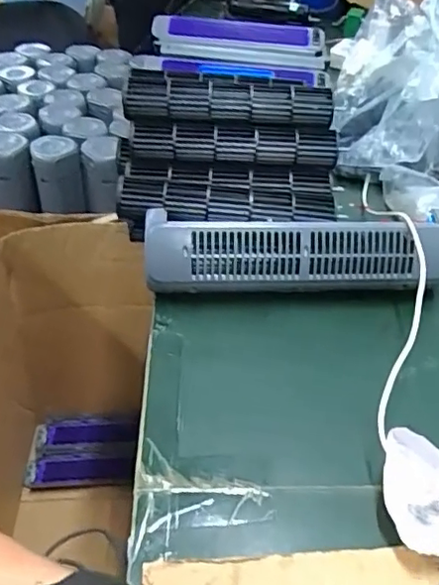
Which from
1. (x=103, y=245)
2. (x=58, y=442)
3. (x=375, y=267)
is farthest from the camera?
(x=58, y=442)

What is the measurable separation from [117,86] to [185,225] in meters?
0.65

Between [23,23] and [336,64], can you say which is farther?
[23,23]

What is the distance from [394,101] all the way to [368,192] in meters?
0.12

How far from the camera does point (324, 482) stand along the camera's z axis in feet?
1.41

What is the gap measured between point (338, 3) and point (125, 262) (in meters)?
0.64

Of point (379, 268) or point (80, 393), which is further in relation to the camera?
point (80, 393)

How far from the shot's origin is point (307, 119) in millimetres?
588

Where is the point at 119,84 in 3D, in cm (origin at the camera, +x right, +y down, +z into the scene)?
(-18.9, -39.2, 106.4)

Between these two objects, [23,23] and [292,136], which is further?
[23,23]

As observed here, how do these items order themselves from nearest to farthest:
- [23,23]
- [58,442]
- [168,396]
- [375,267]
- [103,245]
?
[168,396] → [375,267] → [103,245] → [58,442] → [23,23]

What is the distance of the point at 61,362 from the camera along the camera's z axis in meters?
1.14

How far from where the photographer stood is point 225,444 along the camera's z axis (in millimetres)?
451

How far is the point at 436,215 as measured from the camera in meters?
0.55

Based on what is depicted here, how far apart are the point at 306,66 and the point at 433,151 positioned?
0.25m

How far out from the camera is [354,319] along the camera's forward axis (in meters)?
0.55

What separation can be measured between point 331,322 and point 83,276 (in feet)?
1.78

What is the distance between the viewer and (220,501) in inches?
16.33

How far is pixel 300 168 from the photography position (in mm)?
602

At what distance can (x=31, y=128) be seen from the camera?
3.129ft

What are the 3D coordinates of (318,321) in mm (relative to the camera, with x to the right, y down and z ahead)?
(95, 28, 545)

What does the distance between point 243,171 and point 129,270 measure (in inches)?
16.95

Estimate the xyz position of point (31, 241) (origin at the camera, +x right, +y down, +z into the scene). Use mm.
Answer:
(-302, -82, 921)
